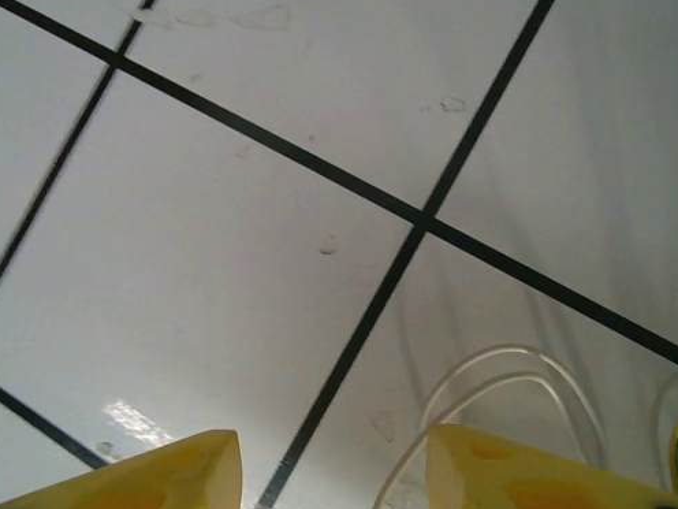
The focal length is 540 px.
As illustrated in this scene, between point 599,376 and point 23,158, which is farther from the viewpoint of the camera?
point 23,158

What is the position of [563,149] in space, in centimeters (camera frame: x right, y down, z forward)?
(5.6, -2.6, 13.6)

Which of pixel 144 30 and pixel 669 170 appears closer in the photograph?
pixel 669 170

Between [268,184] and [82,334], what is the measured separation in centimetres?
6.7

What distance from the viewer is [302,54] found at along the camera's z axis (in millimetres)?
147

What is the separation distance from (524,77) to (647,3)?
0.035 m

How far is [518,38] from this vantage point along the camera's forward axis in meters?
0.140

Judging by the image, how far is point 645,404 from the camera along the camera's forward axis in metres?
0.129

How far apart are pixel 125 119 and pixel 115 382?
0.074 metres

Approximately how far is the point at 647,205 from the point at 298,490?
0.366ft

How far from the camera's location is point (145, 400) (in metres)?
0.144

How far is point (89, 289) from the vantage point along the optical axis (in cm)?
14.9

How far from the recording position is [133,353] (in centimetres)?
14.5

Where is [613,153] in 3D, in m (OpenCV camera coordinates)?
(0.068, -0.025, 0.135)

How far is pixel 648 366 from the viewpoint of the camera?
0.425 ft

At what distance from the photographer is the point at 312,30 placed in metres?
0.147
